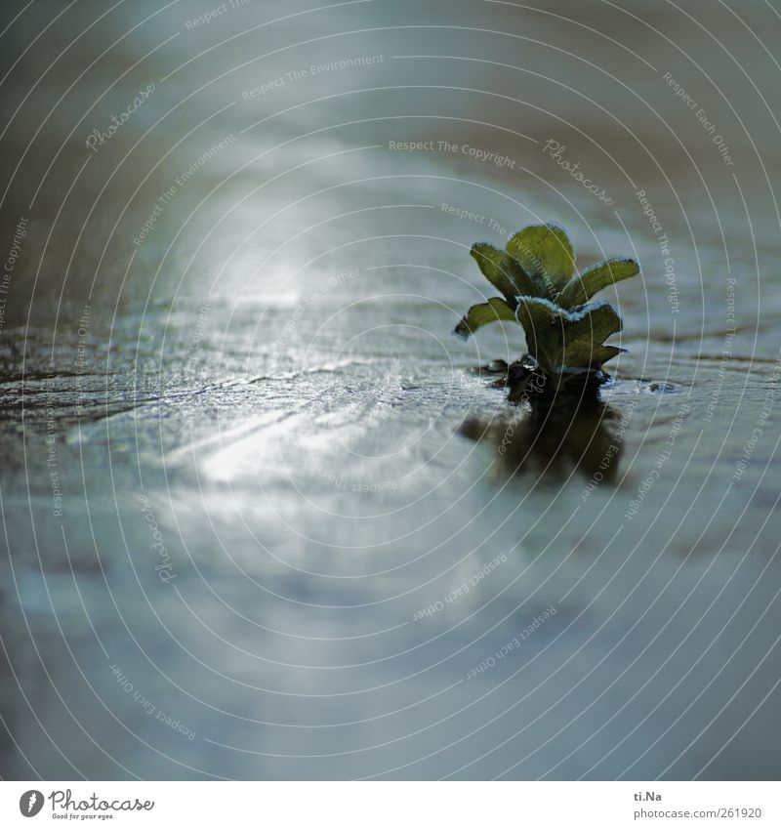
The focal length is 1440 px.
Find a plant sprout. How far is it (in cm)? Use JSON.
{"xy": [551, 301], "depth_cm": 24.7}
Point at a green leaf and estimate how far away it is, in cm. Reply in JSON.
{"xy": [568, 334], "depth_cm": 24.5}
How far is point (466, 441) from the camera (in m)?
0.237
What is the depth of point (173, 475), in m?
0.231
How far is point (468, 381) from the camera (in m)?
0.261
